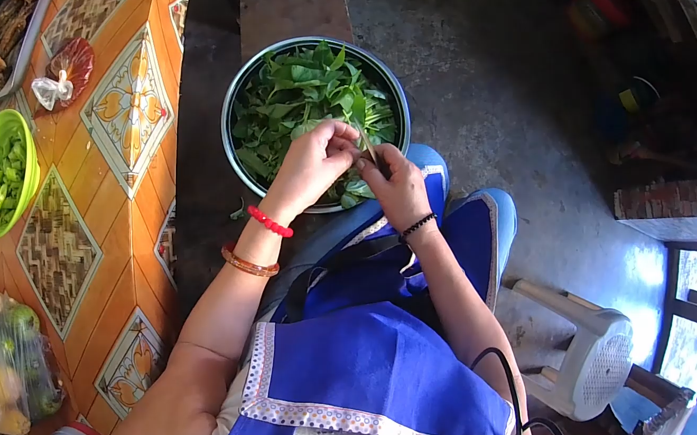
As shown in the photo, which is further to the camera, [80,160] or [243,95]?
[243,95]

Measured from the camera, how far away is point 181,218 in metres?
0.988

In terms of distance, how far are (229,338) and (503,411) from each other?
0.940ft

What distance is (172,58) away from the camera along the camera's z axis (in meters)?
0.376

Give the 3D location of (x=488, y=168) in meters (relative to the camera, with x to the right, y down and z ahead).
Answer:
(0.495, -0.172, 1.055)

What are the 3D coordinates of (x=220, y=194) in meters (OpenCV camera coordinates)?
(-0.423, -0.079, 1.019)

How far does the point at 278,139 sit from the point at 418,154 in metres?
0.235

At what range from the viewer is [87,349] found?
28.4 cm

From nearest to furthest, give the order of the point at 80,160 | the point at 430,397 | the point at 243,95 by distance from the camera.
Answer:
1. the point at 430,397
2. the point at 80,160
3. the point at 243,95

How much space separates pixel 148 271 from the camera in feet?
1.075

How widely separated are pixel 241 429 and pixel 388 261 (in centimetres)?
32.1

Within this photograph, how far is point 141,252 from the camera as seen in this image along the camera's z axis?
12.50 inches

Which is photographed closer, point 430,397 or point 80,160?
point 430,397

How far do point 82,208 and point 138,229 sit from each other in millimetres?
84

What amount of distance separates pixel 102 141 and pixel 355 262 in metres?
0.364

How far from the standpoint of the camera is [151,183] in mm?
339

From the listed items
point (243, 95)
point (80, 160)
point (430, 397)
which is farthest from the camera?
point (243, 95)

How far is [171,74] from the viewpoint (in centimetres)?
37.6

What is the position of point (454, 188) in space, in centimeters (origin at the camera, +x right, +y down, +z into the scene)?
(35.8, -9.7, 104.2)

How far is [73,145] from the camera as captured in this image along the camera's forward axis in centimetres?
28.9

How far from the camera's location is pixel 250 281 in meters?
0.345

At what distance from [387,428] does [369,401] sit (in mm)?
22
